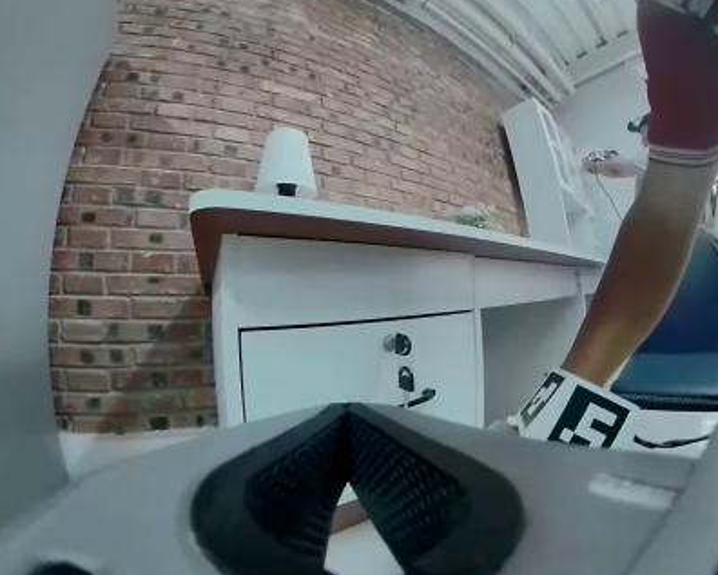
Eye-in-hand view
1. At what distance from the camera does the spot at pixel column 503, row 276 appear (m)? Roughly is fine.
Its depth is about 0.43 meters.
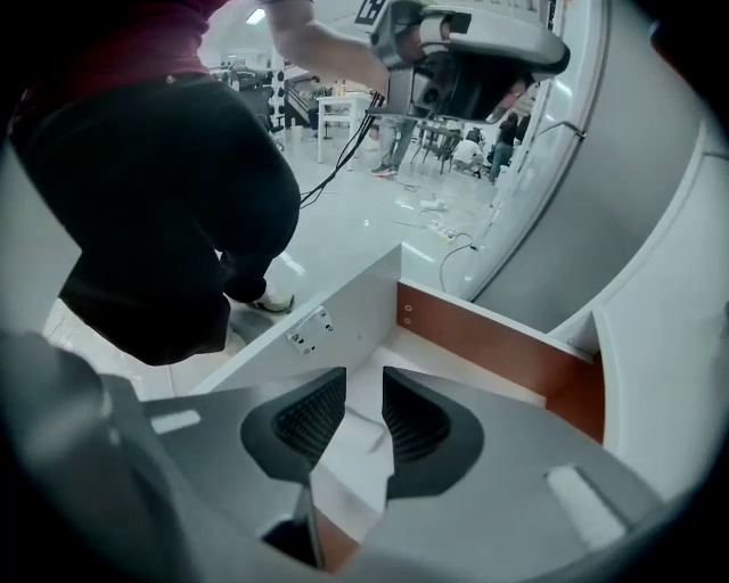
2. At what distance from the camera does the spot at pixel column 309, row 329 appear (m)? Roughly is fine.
Its depth is about 0.14 meters.
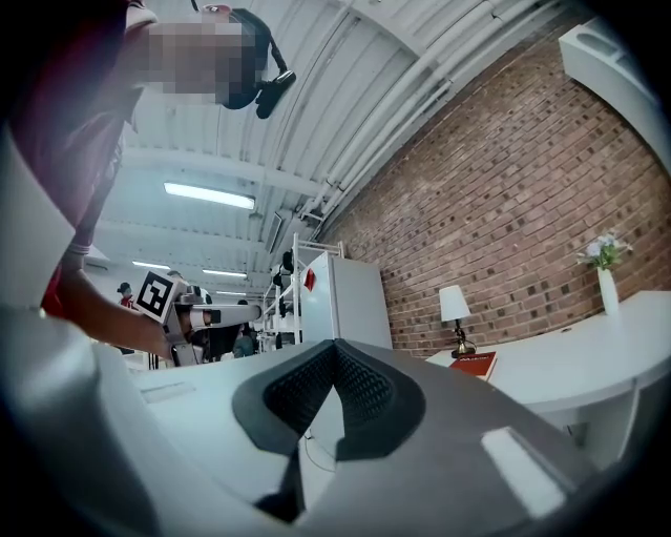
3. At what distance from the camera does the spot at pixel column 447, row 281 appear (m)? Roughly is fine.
Its depth is about 0.90 meters.
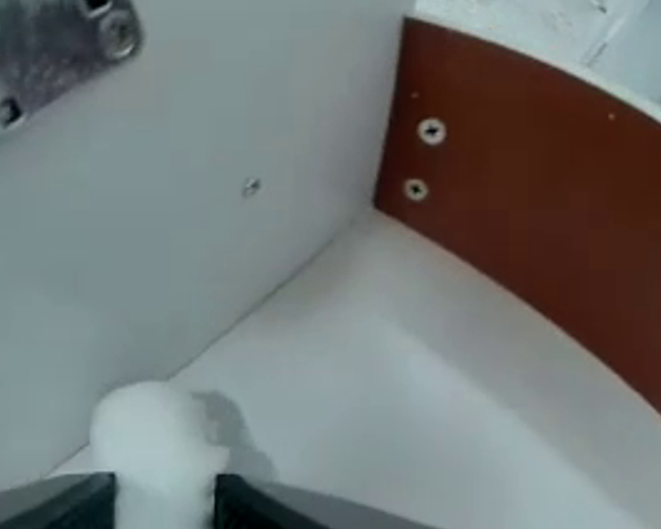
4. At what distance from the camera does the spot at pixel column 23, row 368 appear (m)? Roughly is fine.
Its depth is about 0.06 meters.
